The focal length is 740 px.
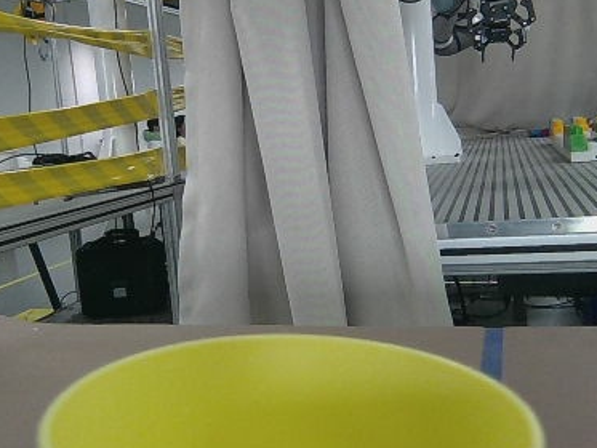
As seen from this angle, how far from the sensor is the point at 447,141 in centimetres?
211.3

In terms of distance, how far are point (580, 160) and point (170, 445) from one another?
68.52 inches

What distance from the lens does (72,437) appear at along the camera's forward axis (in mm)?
125

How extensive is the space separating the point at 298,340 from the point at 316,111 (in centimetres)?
84.3

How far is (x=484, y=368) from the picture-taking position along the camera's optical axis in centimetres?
38.5

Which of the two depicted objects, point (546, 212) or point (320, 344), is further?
point (546, 212)

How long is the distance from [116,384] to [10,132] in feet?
5.374

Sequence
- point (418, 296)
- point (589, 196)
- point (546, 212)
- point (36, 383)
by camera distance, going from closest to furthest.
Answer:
point (36, 383) → point (418, 296) → point (546, 212) → point (589, 196)

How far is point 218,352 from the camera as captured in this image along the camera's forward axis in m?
0.156

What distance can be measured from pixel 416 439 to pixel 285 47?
86.7 centimetres

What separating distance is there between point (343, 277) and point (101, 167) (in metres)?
1.214

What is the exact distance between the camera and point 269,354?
6.22 inches

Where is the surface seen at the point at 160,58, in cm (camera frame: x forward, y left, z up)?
(234.8, 44.2, 53.4)

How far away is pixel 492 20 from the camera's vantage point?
69.45 inches

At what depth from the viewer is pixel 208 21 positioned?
101.0cm

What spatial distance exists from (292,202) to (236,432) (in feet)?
2.676

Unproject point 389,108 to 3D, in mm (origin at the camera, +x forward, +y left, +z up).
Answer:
(962, -116, 149)

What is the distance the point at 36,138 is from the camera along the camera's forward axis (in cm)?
173.2

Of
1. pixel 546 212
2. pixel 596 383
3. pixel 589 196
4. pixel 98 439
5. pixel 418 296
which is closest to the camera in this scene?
pixel 98 439

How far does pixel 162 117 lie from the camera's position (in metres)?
2.349

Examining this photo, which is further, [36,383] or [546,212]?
[546,212]

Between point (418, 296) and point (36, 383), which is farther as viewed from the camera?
point (418, 296)

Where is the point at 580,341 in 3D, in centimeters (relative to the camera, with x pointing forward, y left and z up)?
(41.9, -15.0, -6.3)
